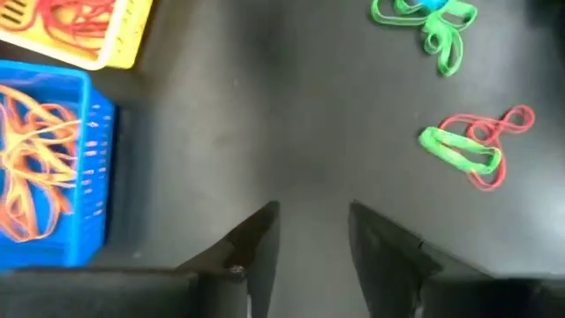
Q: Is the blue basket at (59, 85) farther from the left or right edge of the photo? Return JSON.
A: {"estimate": "right"}
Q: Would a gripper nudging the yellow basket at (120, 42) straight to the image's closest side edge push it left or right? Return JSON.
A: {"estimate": "left"}
